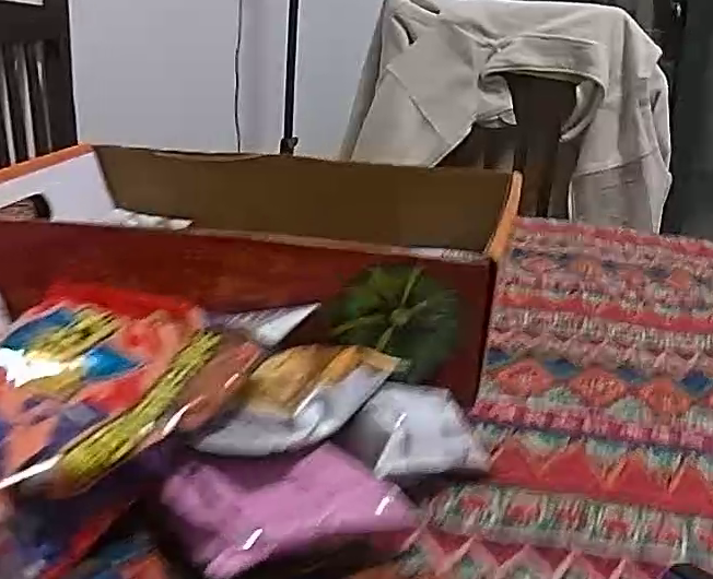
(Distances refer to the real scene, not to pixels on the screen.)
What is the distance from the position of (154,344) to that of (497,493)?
0.449 feet

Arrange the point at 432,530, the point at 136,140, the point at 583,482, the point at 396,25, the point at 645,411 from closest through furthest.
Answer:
the point at 432,530
the point at 583,482
the point at 645,411
the point at 396,25
the point at 136,140

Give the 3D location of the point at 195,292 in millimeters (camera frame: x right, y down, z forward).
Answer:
(-75, 1, 375)

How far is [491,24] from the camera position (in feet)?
4.291

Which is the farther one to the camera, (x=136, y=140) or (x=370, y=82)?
(x=136, y=140)

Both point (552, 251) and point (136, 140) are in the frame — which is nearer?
point (552, 251)

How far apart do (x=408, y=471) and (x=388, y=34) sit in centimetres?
119.4

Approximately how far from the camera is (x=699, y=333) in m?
0.461

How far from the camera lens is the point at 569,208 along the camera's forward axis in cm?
134.1

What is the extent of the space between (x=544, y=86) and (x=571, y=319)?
0.920m

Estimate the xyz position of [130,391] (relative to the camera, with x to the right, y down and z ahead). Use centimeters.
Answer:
(-7.5, 3.3, 26.2)

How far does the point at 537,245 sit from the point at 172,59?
4.156ft

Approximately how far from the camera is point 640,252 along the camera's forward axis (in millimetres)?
637

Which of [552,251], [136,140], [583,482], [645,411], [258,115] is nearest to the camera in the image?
[583,482]

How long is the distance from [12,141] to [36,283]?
929mm

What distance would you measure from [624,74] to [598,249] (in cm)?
73.6

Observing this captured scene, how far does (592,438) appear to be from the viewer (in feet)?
1.100

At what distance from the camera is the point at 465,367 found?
0.358m

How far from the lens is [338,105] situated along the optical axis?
197.0 cm

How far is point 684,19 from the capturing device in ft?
6.138

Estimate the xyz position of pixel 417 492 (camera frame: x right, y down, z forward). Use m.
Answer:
(0.022, 0.074, 0.292)

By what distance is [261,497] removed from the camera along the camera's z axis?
9.68 inches
